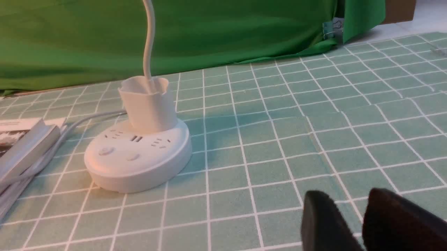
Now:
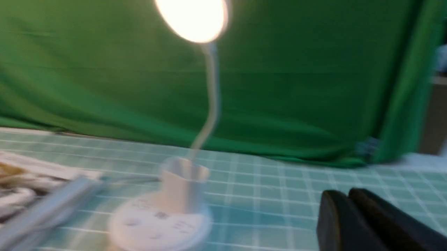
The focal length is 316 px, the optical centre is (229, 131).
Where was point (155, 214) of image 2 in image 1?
[129, 139]
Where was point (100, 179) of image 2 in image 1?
[66, 124]
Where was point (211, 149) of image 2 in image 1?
[177, 71]
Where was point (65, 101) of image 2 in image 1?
[5, 58]
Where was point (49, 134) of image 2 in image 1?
[3, 99]
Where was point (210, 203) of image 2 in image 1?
[187, 119]
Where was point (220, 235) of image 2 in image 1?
[204, 144]
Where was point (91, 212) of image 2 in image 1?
[67, 156]
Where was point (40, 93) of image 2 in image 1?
out of view
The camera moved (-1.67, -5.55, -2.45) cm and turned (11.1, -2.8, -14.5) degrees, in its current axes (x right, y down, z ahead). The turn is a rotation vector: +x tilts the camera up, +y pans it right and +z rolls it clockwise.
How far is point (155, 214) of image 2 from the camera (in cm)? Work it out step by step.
Match in image 1: (129, 139)
Lens distortion: small
Without the rotation = (129, 139) rotated by (-11.1, 2.8, 14.5) degrees = (138, 176)
Parallax in y = 176 - 214 = -38 px
Pixels from centre = 176 - 131 = 45 px
Depth = (focal length * move down - pixels from centre * move ahead) / parallax = (316 * (-5.55) - 45 * (-2.45)) / (-38) = (-1753.8 - (-110.25)) / (-38) = -1643.55 / (-38) = 43.3 cm
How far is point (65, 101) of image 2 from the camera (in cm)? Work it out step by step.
Match in image 1: (5, 58)
Lens distortion: small
Without the rotation = (5, 58) rotated by (-11.1, 2.8, 14.5) degrees = (52, 73)
Parallax in y = 73 - 101 = -28 px
Pixels from centre = 73 - 131 = -58 px
Depth = (focal length * move down - pixels from centre * move ahead) / parallax = (316 * (-5.55) - (-58) * (-2.45)) / (-28) = (-1753.8 - 142.1) / (-28) = -1895.9 / (-28) = 67.7 cm
